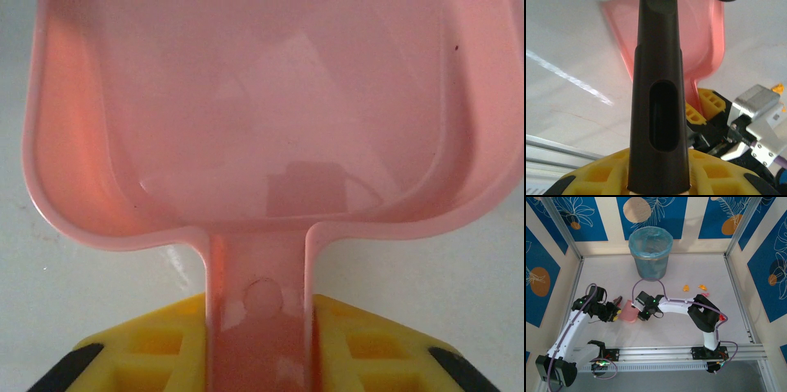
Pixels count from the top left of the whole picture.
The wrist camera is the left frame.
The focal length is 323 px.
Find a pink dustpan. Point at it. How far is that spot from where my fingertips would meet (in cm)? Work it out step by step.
Where the fingertips would meet: at (265, 311), depth ≈ 9.4 cm
Pink dustpan: at (270, 106), depth ≈ 11.7 cm
Ahead = object depth - fingertip depth = 11.7 - 9.4 = 2.3 cm
Right of the fingertips ≈ 0.2 cm
Down from the fingertips ≈ -6.6 cm
Straight-line distance = √(ahead² + right² + down²) = √(2.3² + 0.2² + (-6.6)²) = 7.0 cm
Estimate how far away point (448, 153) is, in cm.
10.8
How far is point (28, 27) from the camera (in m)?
0.127
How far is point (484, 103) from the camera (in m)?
0.097
